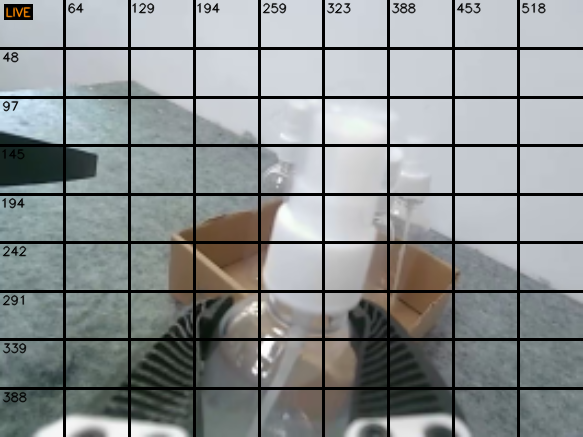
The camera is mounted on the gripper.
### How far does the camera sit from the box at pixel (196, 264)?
26.8 centimeters

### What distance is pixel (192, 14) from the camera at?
60.9 centimeters

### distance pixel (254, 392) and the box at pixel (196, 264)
17.6 centimeters

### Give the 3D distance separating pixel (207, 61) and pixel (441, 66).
35.2 centimeters

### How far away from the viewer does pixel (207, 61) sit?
62.0 centimeters

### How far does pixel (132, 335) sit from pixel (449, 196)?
35.9 centimeters

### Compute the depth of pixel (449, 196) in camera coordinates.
47.0 centimeters

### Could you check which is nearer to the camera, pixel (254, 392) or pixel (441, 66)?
Pixel (254, 392)

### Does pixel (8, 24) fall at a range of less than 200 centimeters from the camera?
Yes

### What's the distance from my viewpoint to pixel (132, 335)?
26.8 centimeters

